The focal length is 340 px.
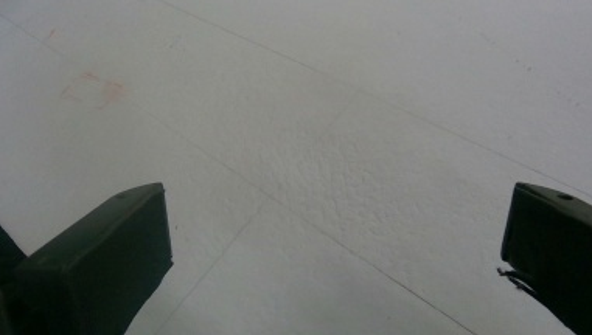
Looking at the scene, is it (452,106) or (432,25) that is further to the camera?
(432,25)

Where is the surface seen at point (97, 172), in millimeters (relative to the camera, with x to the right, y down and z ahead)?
(-128, 4, 219)

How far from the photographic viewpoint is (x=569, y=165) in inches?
7.09

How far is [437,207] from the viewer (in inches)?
7.03

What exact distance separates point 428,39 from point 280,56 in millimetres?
106

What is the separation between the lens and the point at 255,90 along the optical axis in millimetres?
234

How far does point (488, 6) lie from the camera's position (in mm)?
246

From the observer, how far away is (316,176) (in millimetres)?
197

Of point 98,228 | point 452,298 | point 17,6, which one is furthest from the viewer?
point 17,6

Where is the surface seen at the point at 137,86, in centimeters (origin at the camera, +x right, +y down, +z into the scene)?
(-11.7, -6.0, 25.3)

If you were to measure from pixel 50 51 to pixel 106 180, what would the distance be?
153mm

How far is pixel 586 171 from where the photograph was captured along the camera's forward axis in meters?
0.177

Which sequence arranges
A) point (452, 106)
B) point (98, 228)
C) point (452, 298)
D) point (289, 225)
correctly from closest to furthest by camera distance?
point (98, 228) → point (452, 298) → point (289, 225) → point (452, 106)

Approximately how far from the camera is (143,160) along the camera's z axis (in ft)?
0.717

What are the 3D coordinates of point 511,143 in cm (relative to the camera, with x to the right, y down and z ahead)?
(12.5, -1.4, 19.1)

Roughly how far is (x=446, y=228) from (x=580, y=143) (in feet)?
0.311

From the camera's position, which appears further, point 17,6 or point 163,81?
point 17,6

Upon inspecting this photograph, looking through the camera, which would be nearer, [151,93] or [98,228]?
[98,228]

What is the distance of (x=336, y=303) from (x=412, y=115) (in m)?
0.121

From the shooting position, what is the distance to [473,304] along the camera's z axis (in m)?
0.154

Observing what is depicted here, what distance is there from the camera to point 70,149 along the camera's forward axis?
9.12 inches

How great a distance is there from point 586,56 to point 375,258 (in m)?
0.194

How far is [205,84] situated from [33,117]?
0.131m
